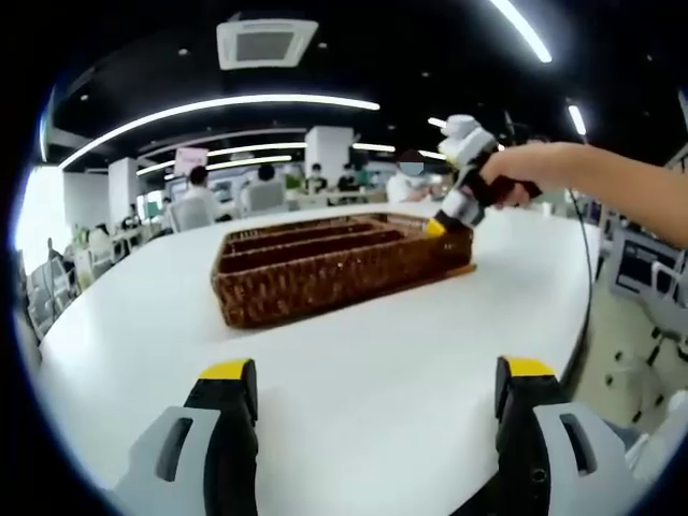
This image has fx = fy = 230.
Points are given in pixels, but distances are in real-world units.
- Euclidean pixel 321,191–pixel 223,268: 296.4 centimeters.
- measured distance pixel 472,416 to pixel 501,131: 497.5 centimeters.
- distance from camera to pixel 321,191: 296.8 centimeters.
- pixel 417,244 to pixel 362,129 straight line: 438.0 centimeters.
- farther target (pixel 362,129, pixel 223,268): Pixel 362,129.
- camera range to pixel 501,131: 334.3 centimeters.
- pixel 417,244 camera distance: 25.6 centimeters.
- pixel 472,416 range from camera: 9.5 centimeters.
